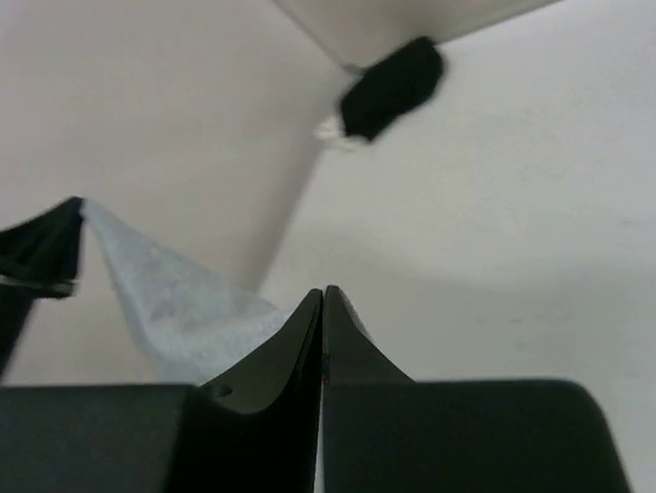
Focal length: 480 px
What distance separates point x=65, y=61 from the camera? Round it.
75 centimeters.
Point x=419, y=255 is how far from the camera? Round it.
63 centimeters.
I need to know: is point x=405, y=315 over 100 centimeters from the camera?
Nope.
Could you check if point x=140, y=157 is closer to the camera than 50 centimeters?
Nope.
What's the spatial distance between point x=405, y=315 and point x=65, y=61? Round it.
65 centimeters.
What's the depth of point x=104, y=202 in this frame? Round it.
80 centimeters.
